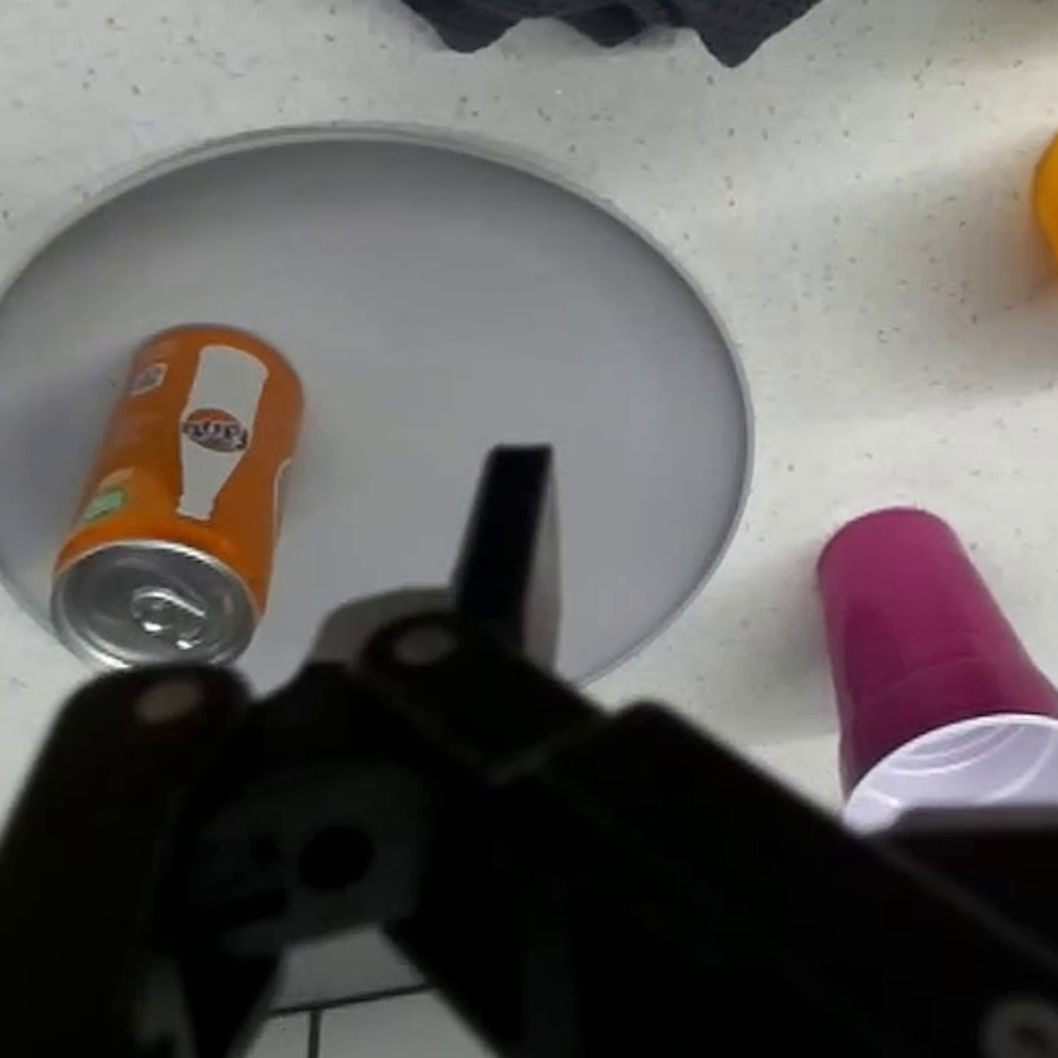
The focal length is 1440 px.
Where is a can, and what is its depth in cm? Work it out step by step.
Location: (164, 559)
Opposite edges: (88, 481), (276, 516)
Apparent size = sqrt((276 - 88)^2 + (516 - 481)^2) = 191 px
Physical size: about 5.2 cm
Distance = focal length * physical size / apparent size = 1440 * 5.2 / 191 = 39.2 cm
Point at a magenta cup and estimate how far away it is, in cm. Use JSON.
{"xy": [954, 721], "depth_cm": 45.3}
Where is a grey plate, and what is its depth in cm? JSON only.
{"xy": [480, 316], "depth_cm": 47.7}
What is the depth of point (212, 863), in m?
0.100
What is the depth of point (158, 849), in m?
0.089
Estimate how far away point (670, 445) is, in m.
0.515
